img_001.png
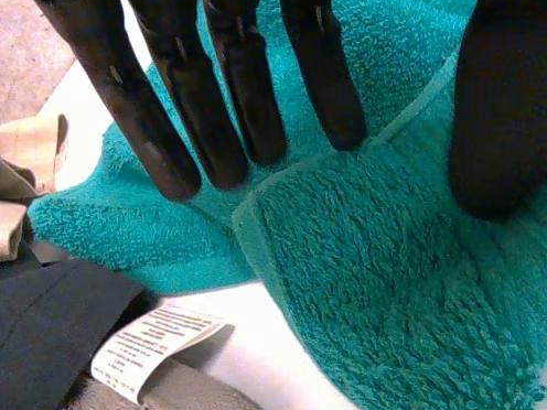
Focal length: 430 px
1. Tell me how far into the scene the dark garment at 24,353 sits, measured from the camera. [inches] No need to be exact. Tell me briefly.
Around 7 inches.
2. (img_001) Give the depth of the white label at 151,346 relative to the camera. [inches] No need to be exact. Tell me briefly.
About 6 inches from the camera.
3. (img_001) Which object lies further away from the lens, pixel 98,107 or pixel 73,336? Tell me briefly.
Pixel 98,107.
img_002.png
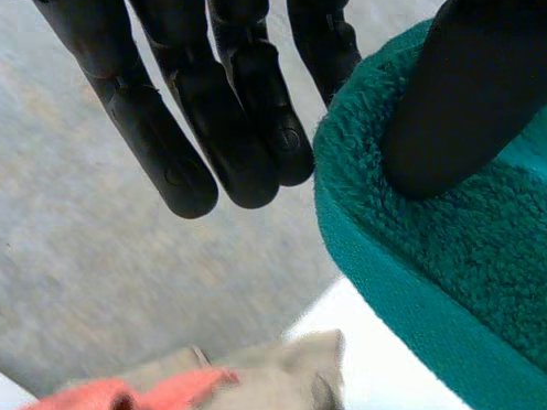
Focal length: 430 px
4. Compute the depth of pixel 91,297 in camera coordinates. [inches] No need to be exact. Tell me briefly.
Looks like 22 inches.
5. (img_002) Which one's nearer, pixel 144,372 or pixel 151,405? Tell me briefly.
It's pixel 151,405.
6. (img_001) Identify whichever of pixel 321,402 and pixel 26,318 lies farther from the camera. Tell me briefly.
That would be pixel 26,318.
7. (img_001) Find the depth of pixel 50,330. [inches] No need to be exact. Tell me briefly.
Its depth is about 7 inches.
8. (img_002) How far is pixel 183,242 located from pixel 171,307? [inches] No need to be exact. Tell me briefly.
About 4 inches, straight-line.
